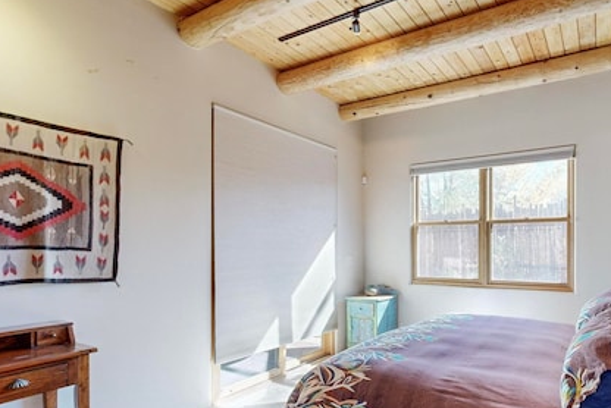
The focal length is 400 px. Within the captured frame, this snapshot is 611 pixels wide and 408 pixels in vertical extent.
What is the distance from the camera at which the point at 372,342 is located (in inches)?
90.9

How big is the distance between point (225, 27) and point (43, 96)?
118 cm

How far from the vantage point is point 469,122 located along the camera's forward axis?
4.25 metres

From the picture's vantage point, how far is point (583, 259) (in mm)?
3480

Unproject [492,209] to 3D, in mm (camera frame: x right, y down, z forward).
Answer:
(1976, 61, 4088)

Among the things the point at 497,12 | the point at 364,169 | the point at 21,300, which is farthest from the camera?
the point at 364,169

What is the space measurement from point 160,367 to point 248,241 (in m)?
1.18

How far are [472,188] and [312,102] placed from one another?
1.94 m

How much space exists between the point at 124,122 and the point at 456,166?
3161 mm

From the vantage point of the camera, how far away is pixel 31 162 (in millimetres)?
2301

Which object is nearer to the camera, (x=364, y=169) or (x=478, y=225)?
(x=478, y=225)

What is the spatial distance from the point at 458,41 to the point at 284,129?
170 centimetres

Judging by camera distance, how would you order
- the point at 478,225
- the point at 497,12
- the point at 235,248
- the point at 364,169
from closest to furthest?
1. the point at 497,12
2. the point at 235,248
3. the point at 478,225
4. the point at 364,169

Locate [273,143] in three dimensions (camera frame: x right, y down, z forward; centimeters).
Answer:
(-27, -54, 380)

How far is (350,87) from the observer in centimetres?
430

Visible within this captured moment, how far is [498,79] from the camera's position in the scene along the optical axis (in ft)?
12.1

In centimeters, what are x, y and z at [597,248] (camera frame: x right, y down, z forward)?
(266, 41, 344)

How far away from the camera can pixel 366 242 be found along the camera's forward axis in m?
4.95

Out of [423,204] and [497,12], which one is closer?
[497,12]

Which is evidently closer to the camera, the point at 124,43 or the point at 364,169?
the point at 124,43

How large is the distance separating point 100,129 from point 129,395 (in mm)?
1683

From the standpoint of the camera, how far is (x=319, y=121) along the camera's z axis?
4420mm

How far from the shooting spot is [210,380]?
3065 millimetres
